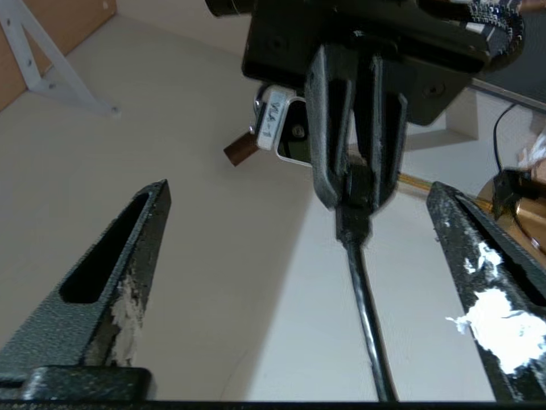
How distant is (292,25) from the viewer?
0.165m

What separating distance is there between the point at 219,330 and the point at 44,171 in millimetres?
350

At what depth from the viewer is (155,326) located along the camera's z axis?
44.7 cm

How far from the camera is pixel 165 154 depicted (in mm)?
592

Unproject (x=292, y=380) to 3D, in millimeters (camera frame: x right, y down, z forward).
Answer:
(23, 210, 438)

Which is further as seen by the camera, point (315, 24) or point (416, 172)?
point (416, 172)

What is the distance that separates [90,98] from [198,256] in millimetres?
336

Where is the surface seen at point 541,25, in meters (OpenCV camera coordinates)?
(0.281, -0.188, 0.391)

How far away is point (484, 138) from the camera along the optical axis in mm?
733

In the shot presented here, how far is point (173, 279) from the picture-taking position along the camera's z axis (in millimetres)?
482

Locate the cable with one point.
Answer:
(367, 319)

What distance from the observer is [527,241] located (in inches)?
20.12

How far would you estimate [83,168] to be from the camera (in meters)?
0.553

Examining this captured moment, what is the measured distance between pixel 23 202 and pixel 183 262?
0.242 meters

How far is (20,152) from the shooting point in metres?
0.550

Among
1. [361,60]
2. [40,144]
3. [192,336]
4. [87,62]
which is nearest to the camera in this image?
[361,60]

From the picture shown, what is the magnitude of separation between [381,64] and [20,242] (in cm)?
50.5

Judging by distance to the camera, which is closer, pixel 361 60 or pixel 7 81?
pixel 361 60
